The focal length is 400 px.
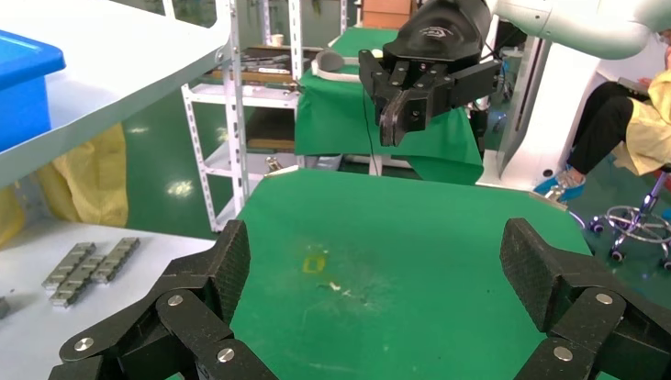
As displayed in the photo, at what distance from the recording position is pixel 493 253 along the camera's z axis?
63.9 cm

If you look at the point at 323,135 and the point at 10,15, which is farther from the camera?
the point at 323,135

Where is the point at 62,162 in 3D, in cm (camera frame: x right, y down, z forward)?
(-54.0, -5.3, 80.3)

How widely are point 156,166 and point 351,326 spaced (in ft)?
7.383

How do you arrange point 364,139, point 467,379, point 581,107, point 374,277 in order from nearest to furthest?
point 467,379
point 374,277
point 364,139
point 581,107

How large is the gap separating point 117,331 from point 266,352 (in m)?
0.401

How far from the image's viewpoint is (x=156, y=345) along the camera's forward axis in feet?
0.326

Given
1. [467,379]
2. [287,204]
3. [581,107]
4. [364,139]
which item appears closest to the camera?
[467,379]

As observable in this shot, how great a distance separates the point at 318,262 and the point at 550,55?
1.628 meters

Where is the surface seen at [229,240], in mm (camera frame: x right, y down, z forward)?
(-37, 17, 139)

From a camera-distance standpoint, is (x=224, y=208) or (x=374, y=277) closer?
(x=374, y=277)

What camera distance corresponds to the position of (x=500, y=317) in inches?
20.60

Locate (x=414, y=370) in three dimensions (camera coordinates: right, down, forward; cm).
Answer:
(9.1, 20.9, 45.0)

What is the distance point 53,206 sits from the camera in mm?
871

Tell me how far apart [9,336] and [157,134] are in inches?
95.09

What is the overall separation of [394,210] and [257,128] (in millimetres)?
1381

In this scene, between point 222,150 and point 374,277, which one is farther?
point 222,150

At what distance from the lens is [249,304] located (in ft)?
1.736

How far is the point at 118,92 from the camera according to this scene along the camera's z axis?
16.31 inches

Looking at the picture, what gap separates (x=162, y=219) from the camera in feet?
6.563

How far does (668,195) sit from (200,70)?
3067 mm

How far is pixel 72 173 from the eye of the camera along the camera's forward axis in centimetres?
80.6

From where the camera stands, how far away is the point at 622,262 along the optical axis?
6.381 feet
